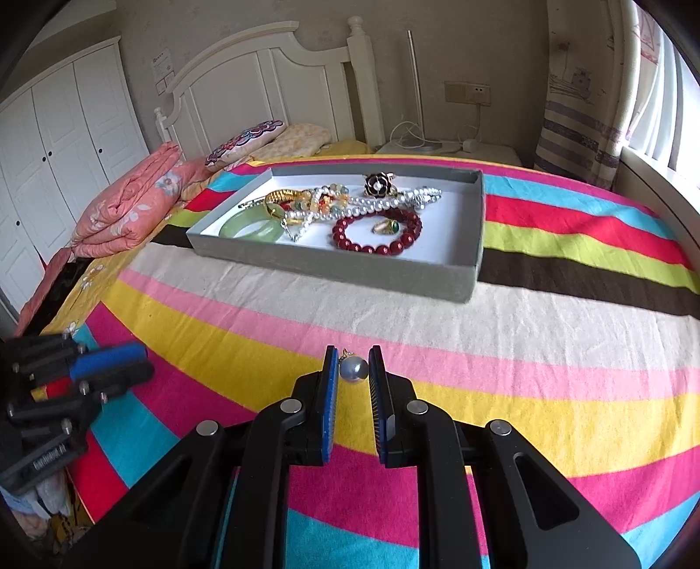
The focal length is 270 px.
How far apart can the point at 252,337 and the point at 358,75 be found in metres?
1.05

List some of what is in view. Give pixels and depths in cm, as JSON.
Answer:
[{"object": "bed", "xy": [525, 315], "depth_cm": 15.4}, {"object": "headboard", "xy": [245, 75], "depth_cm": 90.5}]

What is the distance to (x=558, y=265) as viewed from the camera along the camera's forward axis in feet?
0.58

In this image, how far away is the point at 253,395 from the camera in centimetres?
14.8

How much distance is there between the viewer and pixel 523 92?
24.67 inches

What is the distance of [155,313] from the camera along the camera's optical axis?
0.726 feet

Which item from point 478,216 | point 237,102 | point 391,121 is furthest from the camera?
point 237,102

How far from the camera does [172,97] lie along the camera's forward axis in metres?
1.10

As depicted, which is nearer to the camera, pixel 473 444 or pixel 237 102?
pixel 473 444

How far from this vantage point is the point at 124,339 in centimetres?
20.2

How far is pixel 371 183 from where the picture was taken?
27.7 centimetres

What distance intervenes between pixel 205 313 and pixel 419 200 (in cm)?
22.3

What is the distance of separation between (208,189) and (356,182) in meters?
0.30

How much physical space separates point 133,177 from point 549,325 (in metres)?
1.32

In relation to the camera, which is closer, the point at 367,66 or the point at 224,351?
the point at 224,351

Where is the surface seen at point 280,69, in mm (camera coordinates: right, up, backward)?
(-314, 961, -857)

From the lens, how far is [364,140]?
1009mm

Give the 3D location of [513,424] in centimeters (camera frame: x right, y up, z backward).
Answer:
(8.4, -7.0, -10.9)
